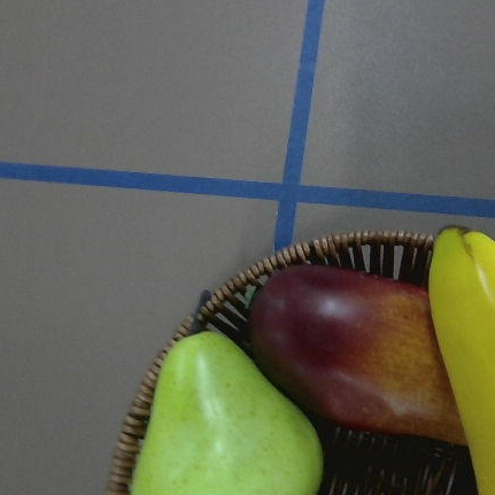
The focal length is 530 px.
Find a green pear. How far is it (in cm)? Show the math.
Pixel: (230, 447)
Opposite edges: (149, 422), (309, 422)
Size in pixels = 309 - 149 = 160 px
Physical size ~ 6.4 cm
Distance = focal length * physical size / size in pixels = 530 * 6.4 / 160 = 21.2 cm
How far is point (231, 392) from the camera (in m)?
0.210
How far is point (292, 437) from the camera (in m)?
0.206
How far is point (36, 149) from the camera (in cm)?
31.3
